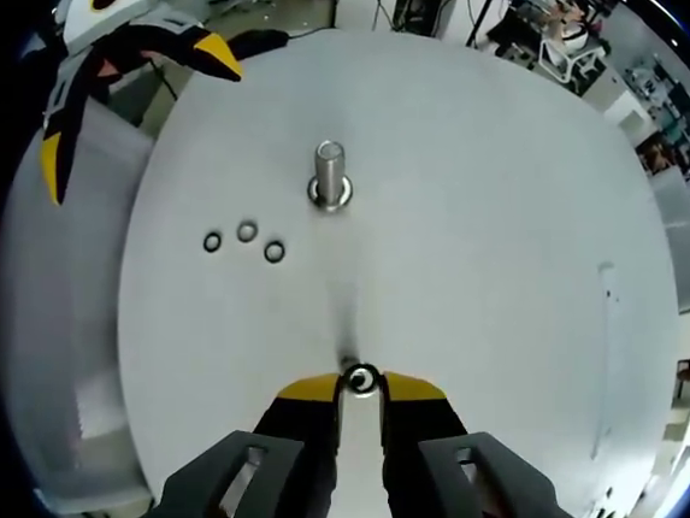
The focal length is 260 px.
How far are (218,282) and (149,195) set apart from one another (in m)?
0.14

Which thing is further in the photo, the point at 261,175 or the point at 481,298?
the point at 261,175

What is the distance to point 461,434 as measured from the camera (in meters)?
0.06

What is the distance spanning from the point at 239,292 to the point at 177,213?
0.355 ft

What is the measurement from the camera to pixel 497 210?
0.22 meters

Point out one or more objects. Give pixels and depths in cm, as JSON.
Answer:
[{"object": "small washer", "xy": [364, 382], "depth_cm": 11.5}]

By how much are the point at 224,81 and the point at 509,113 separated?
0.41m

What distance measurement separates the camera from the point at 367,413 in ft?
0.56

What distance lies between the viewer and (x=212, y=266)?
19.7 cm

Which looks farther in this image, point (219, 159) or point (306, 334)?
point (219, 159)

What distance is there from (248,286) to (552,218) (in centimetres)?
32.8

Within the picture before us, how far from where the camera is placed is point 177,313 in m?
0.18

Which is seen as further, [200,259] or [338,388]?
[200,259]

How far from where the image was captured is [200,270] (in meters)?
0.20

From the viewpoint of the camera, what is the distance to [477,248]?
209 mm

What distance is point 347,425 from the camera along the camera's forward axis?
167 mm

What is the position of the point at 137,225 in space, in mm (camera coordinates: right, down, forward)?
(-223, -36, 206)

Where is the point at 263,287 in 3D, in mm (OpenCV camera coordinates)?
(-65, 22, 194)
